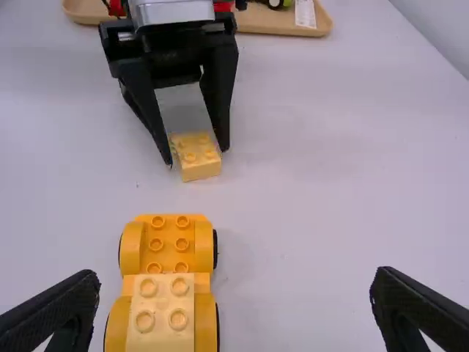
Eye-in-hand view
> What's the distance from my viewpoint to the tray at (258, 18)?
17.1 inches
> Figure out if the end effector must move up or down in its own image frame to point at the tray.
Up
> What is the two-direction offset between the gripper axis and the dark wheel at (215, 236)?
Left 0.6 inches; down 1.7 inches
